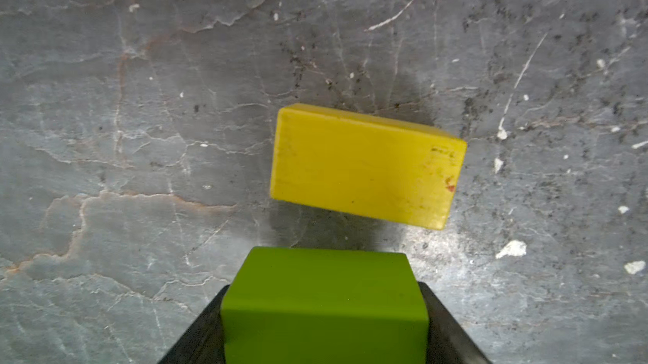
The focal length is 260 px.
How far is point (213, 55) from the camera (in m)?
0.108
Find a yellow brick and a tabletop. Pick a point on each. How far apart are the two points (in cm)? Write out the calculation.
Yellow brick: at (367, 166), depth ≈ 8.2 cm
Tabletop: at (114, 135), depth ≈ 12.0 cm
Offset across the image ≈ 11.2 cm
Depth offset = 12.0 - 8.2 = 3.8 cm
Distance = √(offset across the image² + depth offset²) = √(11.2² + 3.8²) = 11.8 cm
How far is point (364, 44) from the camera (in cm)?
10.2
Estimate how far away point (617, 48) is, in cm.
9.5
